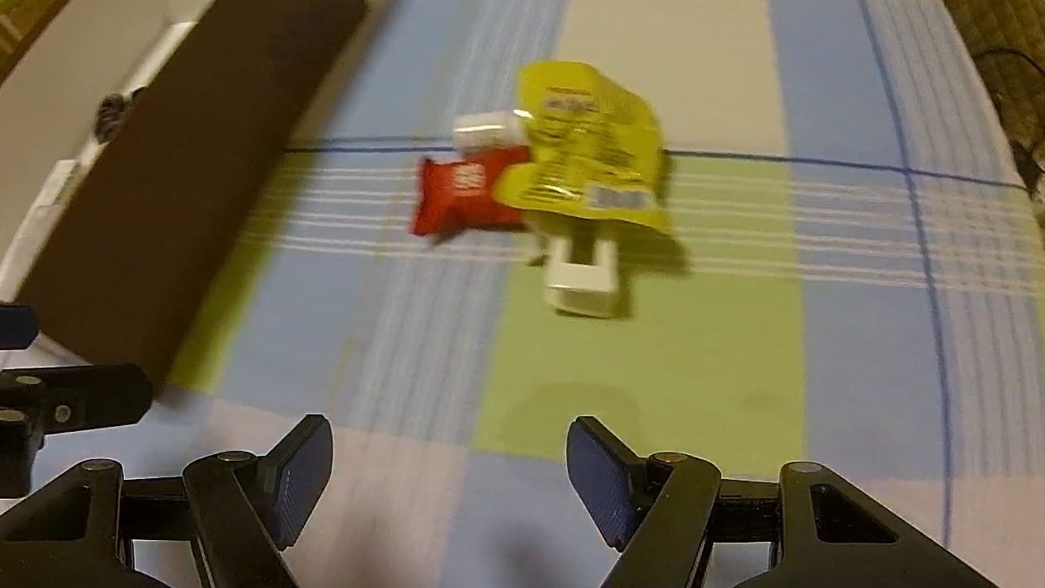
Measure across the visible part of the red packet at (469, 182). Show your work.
Real span ≈ 3.6 cm
Opposite edges: (467, 159), (473, 227)
Span in pixels = √((473 − 467)² + (227 − 159)²) = 68 px
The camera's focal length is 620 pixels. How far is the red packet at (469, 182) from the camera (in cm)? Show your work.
Depth = focal length × real span / span in pixels = 620 × 3.6 / 68 = 32.8 cm
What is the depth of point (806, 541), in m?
0.064
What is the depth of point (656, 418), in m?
0.253
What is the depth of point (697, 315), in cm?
27.1
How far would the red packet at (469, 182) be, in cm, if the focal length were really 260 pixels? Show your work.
Depth = focal length × real span / span in pixels = 260 × 3.6 / 68 = 13.8 cm
